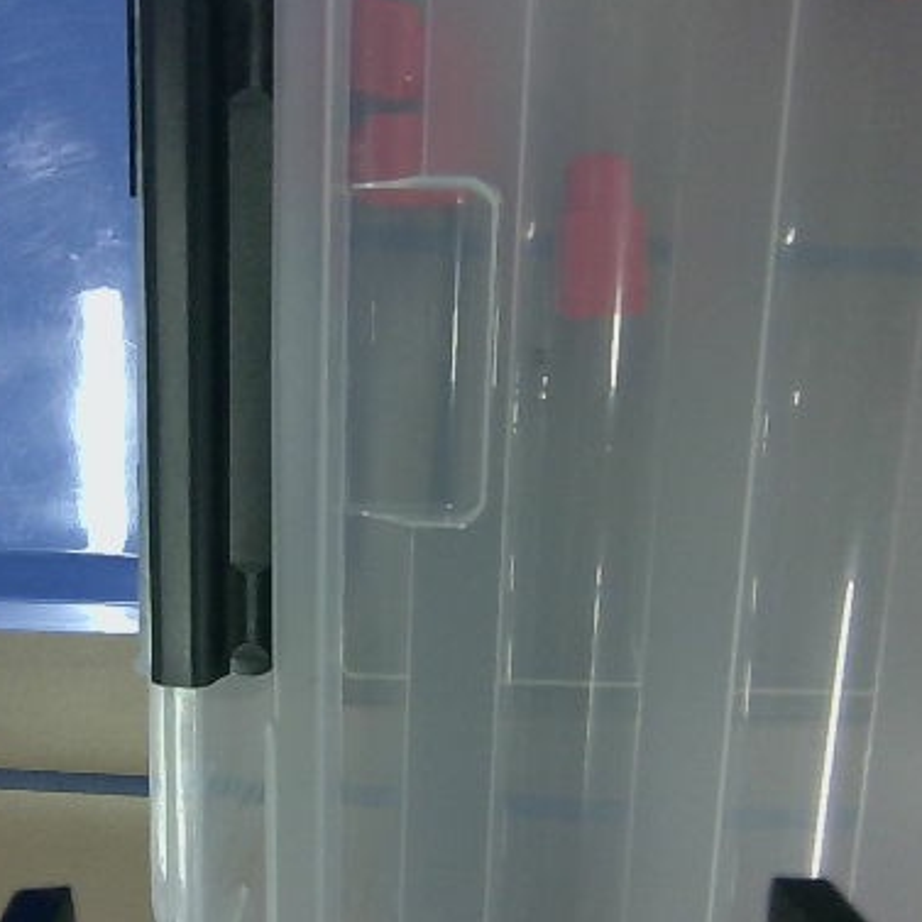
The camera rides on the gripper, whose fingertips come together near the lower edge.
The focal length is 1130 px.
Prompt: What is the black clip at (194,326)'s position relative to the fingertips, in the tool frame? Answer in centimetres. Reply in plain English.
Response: Travel 4.5cm left, 8.6cm up and 11.8cm forward.

